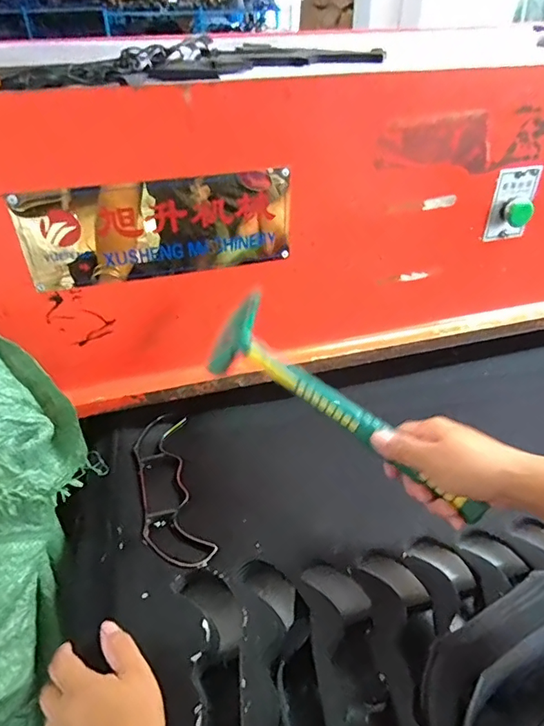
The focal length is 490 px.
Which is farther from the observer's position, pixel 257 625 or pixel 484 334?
pixel 484 334

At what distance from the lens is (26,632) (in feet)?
1.590

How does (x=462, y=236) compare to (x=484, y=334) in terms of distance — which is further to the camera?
(x=484, y=334)

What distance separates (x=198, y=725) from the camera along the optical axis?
1.319ft

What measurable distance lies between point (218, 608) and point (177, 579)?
2.05 inches

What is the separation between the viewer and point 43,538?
1.651 ft

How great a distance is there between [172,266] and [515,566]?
1.615 feet

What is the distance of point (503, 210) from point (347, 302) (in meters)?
0.226

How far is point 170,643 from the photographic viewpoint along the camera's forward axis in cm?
43.2

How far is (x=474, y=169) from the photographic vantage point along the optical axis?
0.584m

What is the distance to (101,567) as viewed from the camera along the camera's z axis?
503mm

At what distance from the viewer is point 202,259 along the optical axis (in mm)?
548

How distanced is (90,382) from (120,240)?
0.184m

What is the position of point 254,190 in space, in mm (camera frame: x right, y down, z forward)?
(-18, -180, 515)

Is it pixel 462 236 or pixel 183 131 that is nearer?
pixel 183 131

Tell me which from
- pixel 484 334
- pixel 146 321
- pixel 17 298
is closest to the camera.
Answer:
pixel 17 298

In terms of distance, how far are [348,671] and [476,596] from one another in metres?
0.153

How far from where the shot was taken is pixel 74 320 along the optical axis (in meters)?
0.552

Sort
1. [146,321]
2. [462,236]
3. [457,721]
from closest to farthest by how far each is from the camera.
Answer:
[457,721], [146,321], [462,236]

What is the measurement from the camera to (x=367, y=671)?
0.476m

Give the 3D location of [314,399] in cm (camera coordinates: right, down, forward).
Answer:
(4.2, 3.6, 48.5)

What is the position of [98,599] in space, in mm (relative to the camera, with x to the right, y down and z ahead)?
(-168, 229, 478)

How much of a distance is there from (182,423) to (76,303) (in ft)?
0.655
